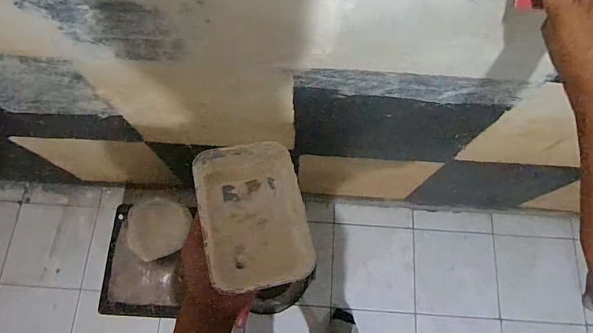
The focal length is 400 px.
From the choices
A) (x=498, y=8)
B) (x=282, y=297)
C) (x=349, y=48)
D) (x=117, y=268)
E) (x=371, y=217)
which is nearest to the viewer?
(x=498, y=8)

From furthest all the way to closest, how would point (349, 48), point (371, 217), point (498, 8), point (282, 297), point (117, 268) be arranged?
point (371, 217) → point (282, 297) → point (117, 268) → point (349, 48) → point (498, 8)

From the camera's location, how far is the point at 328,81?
0.684 m

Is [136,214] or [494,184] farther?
[494,184]

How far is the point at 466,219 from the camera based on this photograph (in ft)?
4.785

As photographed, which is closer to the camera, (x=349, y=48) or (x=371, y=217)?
(x=349, y=48)

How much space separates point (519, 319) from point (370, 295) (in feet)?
1.682

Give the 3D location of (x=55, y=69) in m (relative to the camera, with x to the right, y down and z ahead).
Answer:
(-0.419, -0.168, 0.692)

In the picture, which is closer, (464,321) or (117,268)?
(117,268)

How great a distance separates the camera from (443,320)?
1383mm

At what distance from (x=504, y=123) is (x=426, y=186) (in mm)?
581

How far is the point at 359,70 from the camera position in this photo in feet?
2.144

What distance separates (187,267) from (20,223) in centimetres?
126.8

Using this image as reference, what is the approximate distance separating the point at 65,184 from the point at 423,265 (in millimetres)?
1333

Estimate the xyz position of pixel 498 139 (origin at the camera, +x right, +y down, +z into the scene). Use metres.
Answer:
(0.472, -0.063, 0.925)

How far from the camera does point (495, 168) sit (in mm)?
1411

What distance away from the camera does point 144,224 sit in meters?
1.018

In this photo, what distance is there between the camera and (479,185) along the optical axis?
4.722ft

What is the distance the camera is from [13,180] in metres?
1.412

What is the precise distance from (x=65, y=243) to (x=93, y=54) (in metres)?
0.997

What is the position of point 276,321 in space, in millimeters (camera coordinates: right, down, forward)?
(-67, 522, 1335)

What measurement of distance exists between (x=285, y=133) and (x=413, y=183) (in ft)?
2.027

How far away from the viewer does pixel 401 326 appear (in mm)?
1365
